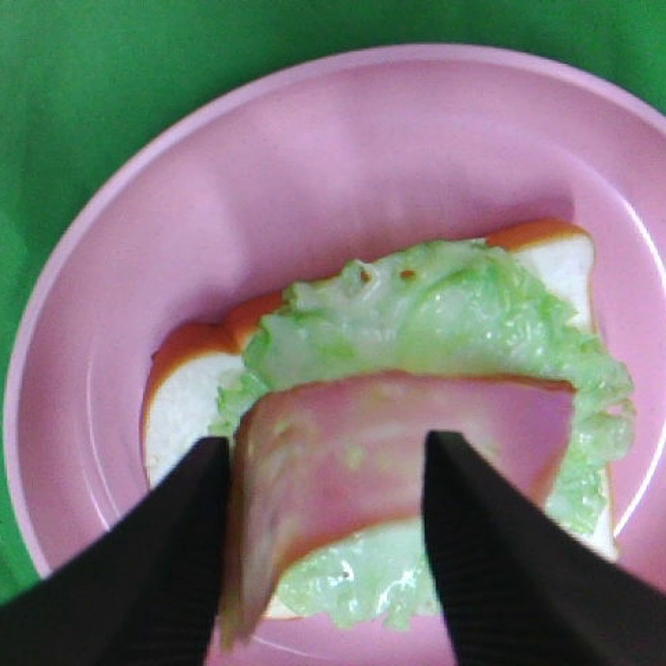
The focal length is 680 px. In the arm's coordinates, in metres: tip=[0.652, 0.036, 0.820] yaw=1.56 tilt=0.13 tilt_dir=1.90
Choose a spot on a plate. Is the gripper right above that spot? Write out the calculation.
Plate: at (375, 151)
Where the gripper would land: (293, 355)
Error right in the picture ≈ 0.022 m
Error up in the picture ≈ 0.049 m
Picture right, in the arm's axes = (cos(yaw), sin(yaw)) = (cos(1.56), sin(1.56)) = (0.011, 1.000)
Picture up, in the arm's axes = (-sin(yaw), cos(yaw)) = (-1.000, 0.011)
Move = error right × picture right + error up × picture up = 0.022 × (0.011, 1.000) + 0.049 × (-1.000, 0.011) = (-0.049, 0.023) m
Target = tip + move = (0.652, 0.036) + (-0.049, 0.023) = (0.603, 0.059) m
Distance to move = √((-0.049)² + 0.023²) = 0.054 m
Lined up (within 0.02 m)? 0.054 ≥ 0.02, so no
